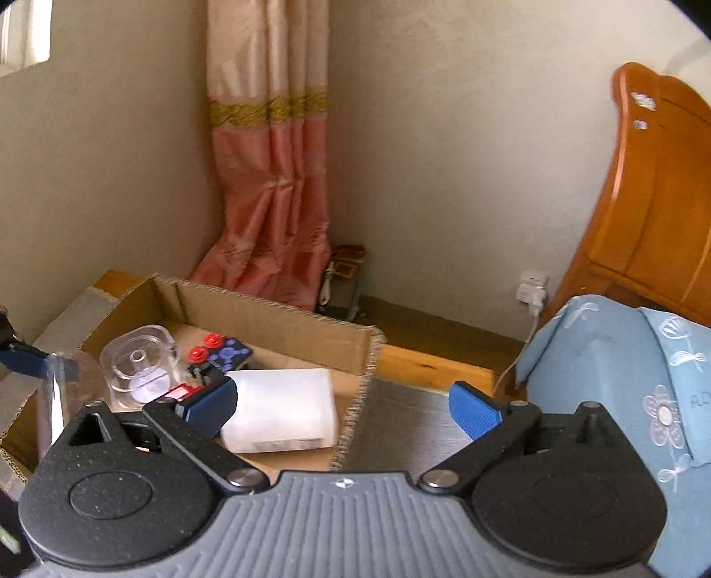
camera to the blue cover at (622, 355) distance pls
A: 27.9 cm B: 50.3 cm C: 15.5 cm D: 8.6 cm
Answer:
B
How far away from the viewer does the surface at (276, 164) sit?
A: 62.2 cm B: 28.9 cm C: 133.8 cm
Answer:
A
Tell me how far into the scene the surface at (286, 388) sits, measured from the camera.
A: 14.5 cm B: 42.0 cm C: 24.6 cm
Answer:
C
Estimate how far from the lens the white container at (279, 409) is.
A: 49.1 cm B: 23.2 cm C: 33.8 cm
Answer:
B
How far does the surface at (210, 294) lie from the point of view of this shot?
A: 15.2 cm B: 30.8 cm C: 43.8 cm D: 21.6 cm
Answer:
B
